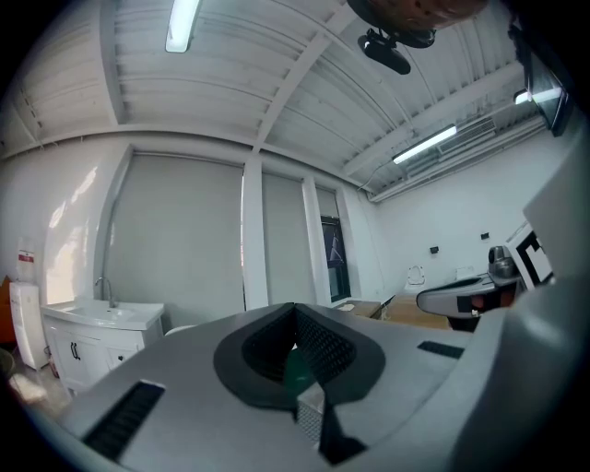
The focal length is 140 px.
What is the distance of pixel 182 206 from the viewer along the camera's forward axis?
1324mm

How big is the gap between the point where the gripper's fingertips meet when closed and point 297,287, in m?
1.877

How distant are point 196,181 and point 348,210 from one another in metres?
2.582

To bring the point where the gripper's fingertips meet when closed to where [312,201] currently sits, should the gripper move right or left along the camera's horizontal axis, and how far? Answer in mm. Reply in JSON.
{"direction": "right", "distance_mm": 282}

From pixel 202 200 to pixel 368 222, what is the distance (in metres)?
3.194

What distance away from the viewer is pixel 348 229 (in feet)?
8.669

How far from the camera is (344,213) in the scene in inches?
107.16

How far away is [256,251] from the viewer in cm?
154.9

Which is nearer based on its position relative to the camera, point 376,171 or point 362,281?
point 362,281

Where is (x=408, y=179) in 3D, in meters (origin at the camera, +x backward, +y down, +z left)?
(-2.466, -1.258, -2.541)

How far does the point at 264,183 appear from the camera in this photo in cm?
200.5

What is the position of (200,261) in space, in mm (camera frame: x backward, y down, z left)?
(-1318, 273, 1000)

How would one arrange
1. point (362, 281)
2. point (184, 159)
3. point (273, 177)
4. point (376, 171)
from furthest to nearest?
point (376, 171), point (362, 281), point (273, 177), point (184, 159)

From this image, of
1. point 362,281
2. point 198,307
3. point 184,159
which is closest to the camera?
point 198,307

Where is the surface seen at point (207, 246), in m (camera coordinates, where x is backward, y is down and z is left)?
(-1.396, 0.119, 0.951)

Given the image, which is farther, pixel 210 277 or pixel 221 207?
pixel 221 207

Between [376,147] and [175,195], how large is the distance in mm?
3047

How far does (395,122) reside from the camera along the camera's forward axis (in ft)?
5.041

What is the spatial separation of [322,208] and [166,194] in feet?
7.875

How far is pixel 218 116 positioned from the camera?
4.325 feet

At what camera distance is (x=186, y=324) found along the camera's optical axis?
41.97 inches

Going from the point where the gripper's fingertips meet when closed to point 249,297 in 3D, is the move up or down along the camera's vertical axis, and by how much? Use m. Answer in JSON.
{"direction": "down", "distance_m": 0.603}

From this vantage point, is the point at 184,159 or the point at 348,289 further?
the point at 348,289

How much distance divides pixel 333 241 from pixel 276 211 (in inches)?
52.31

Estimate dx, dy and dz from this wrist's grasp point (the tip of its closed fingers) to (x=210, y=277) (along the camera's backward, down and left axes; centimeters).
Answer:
(-122.6, 38.9, 90.3)

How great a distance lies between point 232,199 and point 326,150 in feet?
5.803

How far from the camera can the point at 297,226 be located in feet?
7.021
